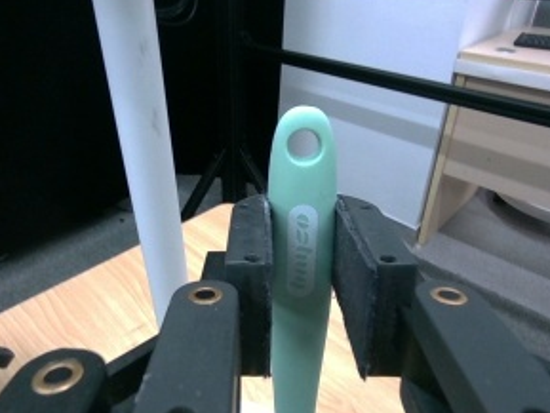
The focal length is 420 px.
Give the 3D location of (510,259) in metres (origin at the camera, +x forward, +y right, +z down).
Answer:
(1.610, 0.910, 0.206)

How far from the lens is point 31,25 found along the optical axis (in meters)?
1.144

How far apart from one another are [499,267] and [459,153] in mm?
485

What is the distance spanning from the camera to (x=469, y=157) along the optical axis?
1415mm

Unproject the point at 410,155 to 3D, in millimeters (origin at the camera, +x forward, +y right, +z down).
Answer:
(1516, 492, -187)

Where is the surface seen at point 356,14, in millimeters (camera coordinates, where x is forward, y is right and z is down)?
(1428, 283, -666)

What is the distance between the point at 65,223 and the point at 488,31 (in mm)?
1626

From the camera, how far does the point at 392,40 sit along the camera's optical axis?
1381 mm

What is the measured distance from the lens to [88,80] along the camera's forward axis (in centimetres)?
134.2

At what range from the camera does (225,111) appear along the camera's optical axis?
1.535 m

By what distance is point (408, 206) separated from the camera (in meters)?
1.609

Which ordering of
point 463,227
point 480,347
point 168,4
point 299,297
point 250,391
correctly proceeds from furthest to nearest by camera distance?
1. point 463,227
2. point 168,4
3. point 250,391
4. point 299,297
5. point 480,347

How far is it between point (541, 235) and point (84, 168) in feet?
6.030

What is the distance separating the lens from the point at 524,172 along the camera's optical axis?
131.6 cm

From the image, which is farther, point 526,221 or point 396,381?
point 526,221

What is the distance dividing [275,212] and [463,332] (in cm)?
5.4

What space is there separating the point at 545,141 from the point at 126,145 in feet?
4.598

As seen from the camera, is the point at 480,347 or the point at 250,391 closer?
the point at 480,347

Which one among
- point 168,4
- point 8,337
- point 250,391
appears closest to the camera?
point 250,391

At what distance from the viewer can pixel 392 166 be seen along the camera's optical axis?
1.584 m

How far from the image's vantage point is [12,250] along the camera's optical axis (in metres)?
1.388

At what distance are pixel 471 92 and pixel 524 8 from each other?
0.890m

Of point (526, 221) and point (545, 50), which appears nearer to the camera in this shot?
point (545, 50)
